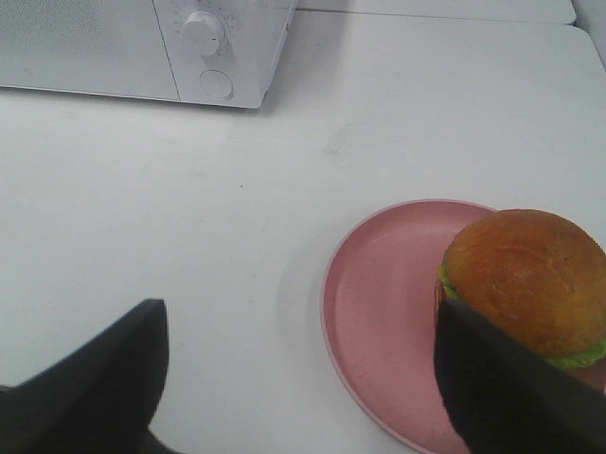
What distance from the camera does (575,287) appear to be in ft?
0.868

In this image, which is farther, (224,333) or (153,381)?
(224,333)

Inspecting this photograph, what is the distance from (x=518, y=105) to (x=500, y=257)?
0.971 feet

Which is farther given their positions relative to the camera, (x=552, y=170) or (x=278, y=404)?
(x=552, y=170)

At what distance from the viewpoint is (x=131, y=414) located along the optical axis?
0.314 feet

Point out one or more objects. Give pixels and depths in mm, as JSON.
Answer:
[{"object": "burger", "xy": [525, 280], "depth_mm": 272}, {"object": "pink plate", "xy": [379, 312], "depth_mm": 358}]

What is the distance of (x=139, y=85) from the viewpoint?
521 millimetres

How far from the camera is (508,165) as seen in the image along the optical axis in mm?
458

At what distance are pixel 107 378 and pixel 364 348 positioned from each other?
27.7 centimetres

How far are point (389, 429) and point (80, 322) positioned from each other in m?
0.247

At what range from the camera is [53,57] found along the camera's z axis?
19.95 inches

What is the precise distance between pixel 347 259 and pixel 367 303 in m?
0.040

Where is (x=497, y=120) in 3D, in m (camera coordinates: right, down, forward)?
(0.205, -0.093, 0.503)

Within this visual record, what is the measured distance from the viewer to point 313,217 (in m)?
0.425

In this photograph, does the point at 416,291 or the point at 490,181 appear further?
the point at 490,181

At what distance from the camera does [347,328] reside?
0.351 meters

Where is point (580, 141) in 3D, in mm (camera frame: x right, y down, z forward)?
(277, -67, 476)

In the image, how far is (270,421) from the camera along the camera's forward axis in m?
0.314
